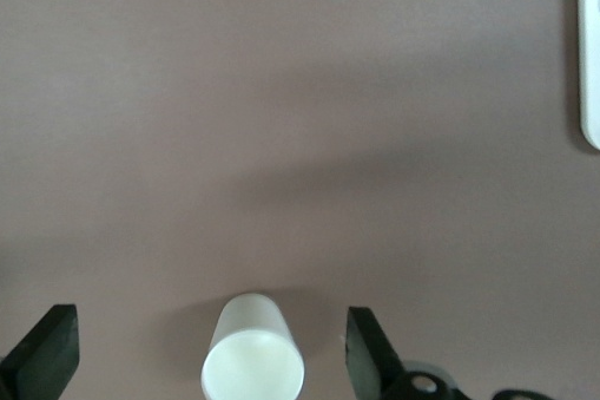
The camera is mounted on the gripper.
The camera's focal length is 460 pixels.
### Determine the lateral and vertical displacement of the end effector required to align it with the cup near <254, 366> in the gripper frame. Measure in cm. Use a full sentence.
The alignment correction needed for the cup near <254, 366> in the gripper's frame is 2.0 centimeters to the right and 11.1 centimeters down.

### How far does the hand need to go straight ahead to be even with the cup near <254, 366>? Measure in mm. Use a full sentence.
The axial distance from the jaws to the cup near <254, 366> is 172 millimeters.

